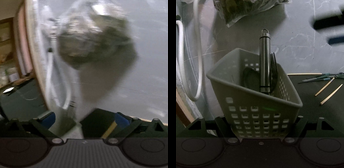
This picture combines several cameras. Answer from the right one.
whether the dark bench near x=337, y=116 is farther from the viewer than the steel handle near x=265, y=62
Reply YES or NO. YES.
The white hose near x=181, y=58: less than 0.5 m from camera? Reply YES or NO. YES.
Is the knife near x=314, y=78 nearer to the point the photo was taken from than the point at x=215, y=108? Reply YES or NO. YES.
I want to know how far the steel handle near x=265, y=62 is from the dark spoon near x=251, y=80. They're about 44 mm apart.
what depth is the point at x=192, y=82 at That's 408 mm.
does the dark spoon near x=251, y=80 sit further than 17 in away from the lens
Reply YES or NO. NO.
